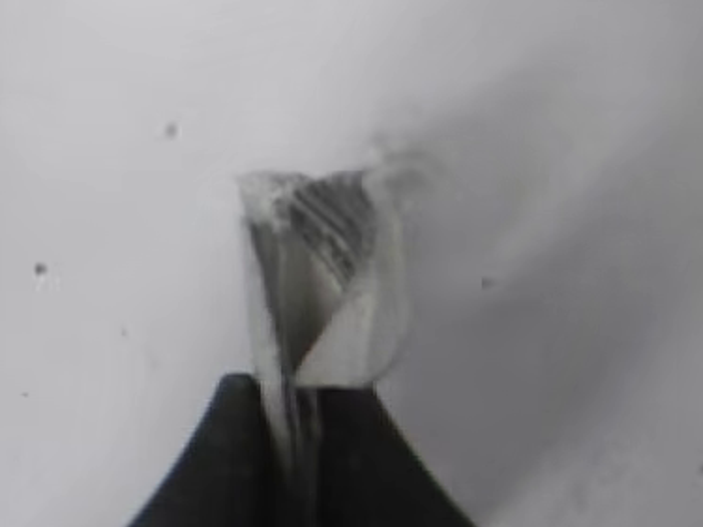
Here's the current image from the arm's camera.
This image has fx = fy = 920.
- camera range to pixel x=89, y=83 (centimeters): 16.2
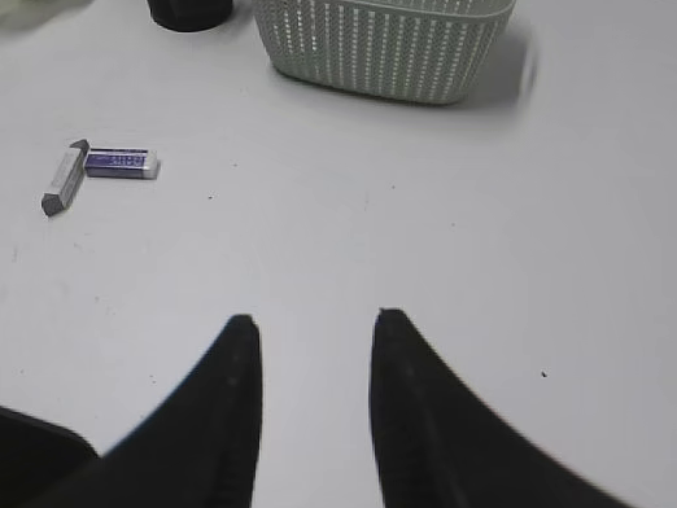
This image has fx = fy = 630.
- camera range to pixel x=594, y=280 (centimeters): 40.9
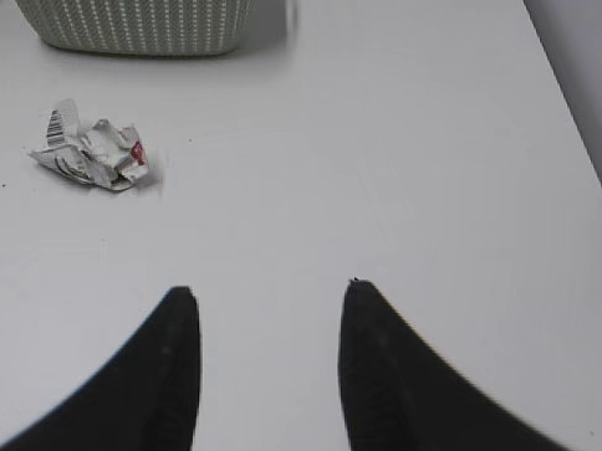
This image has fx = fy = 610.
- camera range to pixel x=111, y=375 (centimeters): 8.5
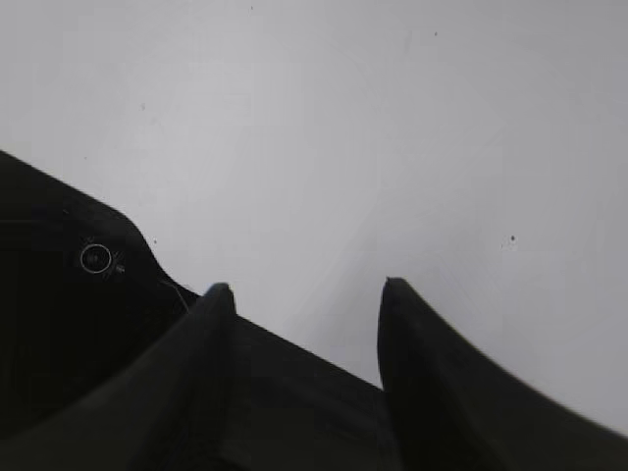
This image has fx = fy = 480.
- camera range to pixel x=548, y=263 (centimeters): 34.9
